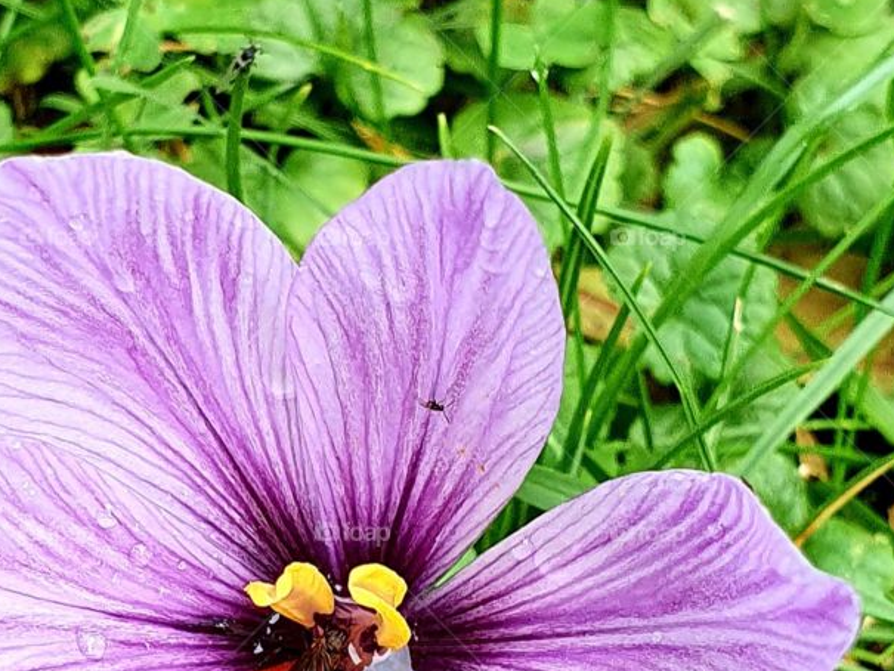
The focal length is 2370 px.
I'd like to know the distance between the flower petal seen at 645,636 and the purple flower seen at 319,562. Roughly is fine.
16 millimetres

